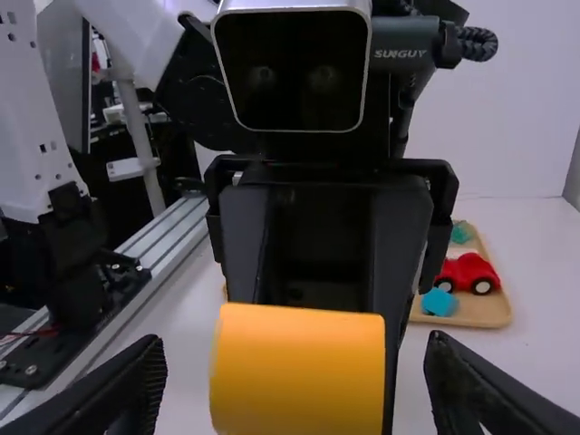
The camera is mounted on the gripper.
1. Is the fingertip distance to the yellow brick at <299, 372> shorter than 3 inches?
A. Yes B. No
A.
